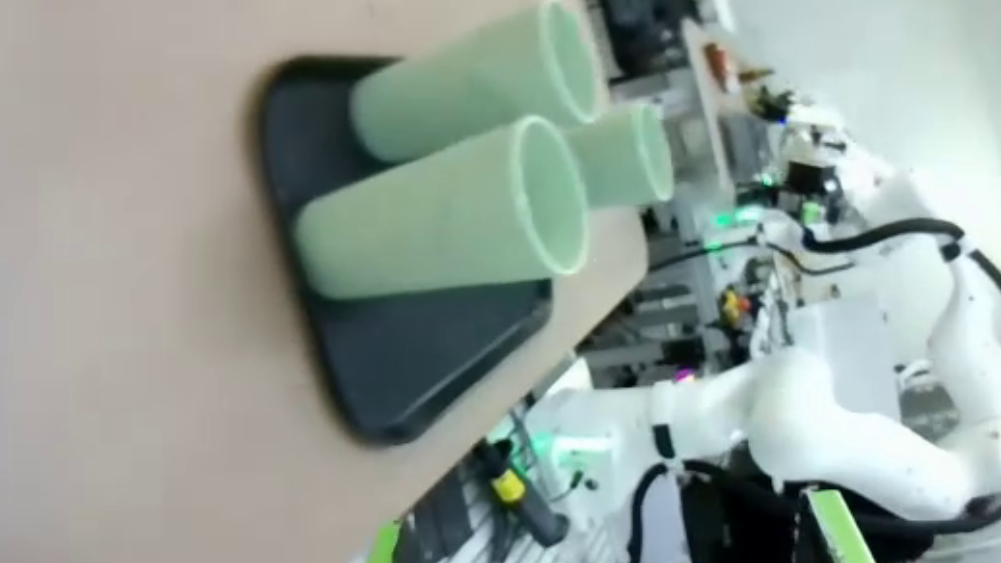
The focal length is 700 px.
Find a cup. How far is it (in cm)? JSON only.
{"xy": [488, 211], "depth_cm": 34.6}
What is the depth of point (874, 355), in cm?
225.6
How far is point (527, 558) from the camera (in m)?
0.870
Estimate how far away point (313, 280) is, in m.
0.408
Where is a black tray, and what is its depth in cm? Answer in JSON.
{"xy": [398, 355], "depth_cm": 47.9}
